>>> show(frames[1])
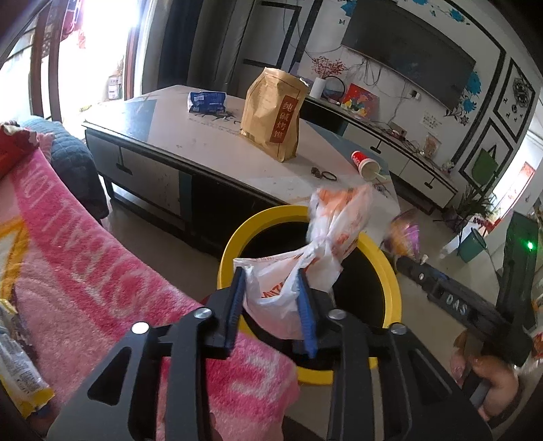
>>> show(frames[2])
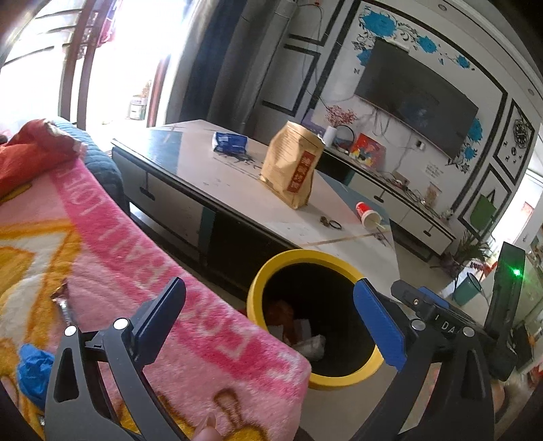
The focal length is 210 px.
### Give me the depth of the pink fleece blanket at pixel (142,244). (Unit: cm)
22.4cm

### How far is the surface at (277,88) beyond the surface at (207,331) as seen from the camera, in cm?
177.5cm

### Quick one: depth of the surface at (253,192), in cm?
69.6cm

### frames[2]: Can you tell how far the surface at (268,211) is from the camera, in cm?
63.2cm

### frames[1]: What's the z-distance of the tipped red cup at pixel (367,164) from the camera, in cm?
65.8cm

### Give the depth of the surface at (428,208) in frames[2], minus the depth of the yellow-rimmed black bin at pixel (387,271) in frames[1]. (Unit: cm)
140.9cm

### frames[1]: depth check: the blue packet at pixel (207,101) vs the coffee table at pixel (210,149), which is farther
the blue packet

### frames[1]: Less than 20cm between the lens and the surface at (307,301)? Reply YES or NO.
YES

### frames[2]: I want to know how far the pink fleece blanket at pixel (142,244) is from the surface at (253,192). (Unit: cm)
50.0cm

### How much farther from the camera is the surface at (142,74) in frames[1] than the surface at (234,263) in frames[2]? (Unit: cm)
35.3cm

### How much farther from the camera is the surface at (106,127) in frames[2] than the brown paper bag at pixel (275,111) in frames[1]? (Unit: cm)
119.8cm

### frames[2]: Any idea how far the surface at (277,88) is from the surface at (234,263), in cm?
206.6cm

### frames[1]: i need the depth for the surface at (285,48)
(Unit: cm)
152.5cm

